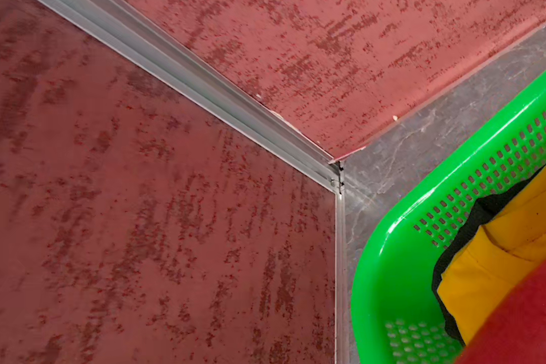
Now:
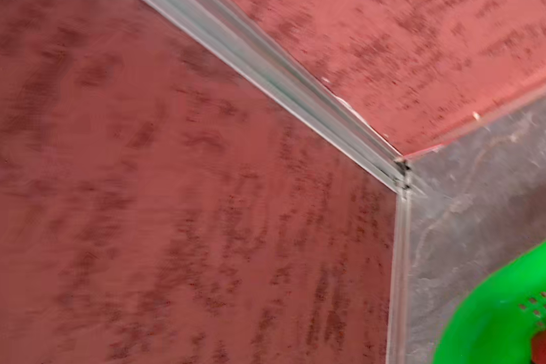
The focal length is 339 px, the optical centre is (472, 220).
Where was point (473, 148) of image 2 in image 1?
[392, 142]
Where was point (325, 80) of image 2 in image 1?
[258, 96]
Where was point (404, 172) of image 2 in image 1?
[338, 172]
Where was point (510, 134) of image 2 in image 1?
[420, 127]
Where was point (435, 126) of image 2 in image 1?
[361, 130]
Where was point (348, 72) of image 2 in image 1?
[278, 88]
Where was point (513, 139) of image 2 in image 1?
[422, 130]
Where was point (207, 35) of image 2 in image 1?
[149, 62]
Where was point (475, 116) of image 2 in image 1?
[394, 118]
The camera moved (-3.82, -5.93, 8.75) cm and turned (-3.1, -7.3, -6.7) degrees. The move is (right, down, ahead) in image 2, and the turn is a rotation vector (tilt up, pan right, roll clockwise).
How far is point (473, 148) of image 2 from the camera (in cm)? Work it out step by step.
In image 1: (392, 142)
Lens distortion: small, but non-square pixels can throw off triangulation
Depth by eye ~ 39.3 cm
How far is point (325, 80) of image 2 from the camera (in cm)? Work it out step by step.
In image 1: (258, 96)
Lens distortion: small, but non-square pixels can throw off triangulation
Depth by eye ~ 39.1 cm
